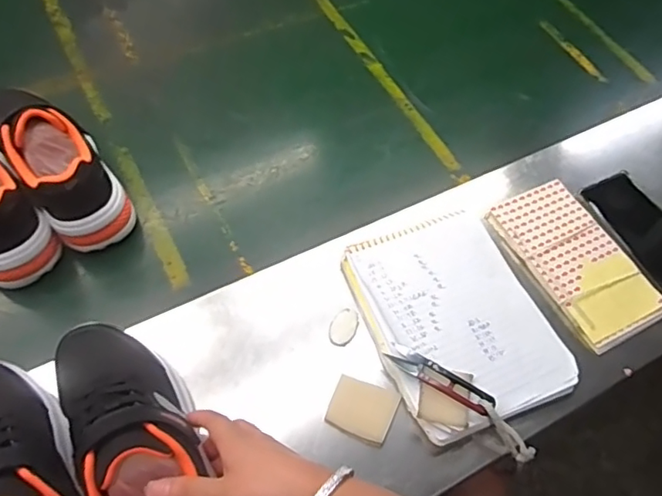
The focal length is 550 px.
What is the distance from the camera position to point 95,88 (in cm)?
73.2

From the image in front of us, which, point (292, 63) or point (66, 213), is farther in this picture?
point (292, 63)

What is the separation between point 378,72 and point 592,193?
327 mm

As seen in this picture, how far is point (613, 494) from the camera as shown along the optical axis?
1.192 meters

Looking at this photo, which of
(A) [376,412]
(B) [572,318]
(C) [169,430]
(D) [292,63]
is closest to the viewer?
(C) [169,430]

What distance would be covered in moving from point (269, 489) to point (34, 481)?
0.492 ft

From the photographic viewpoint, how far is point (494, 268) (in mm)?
557

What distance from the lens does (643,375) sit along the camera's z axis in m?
1.277

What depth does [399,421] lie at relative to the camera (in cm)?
47.5

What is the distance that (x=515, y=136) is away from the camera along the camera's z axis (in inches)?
27.87

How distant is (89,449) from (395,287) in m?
0.302

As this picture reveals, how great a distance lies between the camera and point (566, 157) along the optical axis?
2.181 ft

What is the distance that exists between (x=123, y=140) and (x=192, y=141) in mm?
80

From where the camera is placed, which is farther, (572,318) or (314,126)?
(314,126)

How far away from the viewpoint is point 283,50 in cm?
79.4

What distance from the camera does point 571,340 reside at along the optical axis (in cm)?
52.8

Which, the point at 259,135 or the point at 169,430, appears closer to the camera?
the point at 169,430

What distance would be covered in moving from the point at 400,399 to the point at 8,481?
29.8 centimetres

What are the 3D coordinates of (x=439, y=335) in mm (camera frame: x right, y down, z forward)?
(102, 83, 513)

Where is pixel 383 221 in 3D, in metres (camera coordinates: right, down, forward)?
(0.056, -0.026, 0.586)

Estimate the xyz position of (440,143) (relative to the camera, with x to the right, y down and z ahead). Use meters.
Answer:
(0.138, -0.128, 0.703)

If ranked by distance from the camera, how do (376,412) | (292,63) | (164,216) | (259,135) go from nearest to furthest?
(376,412)
(164,216)
(259,135)
(292,63)

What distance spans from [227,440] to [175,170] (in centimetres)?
37.8
